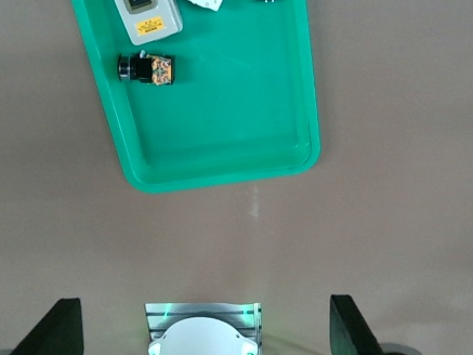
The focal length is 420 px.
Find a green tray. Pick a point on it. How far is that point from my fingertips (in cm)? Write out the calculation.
Where the fingertips would meet: pixel (208, 303), depth ≈ 16.4 cm
Green tray: pixel (235, 119), depth ≈ 55.8 cm
Forward = object depth − fingertip depth = 55.8 − 16.4 = 39.4 cm
Right of the fingertips ≈ 1.1 cm
Down from the fingertips ≈ -9.6 cm
Total distance = √(forward² + right² + down²) = √(39.4² + 1.1² + (-9.6)²) = 40.6 cm
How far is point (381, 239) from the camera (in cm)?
63.3
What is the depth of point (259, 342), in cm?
72.8
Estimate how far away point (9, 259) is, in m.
0.67
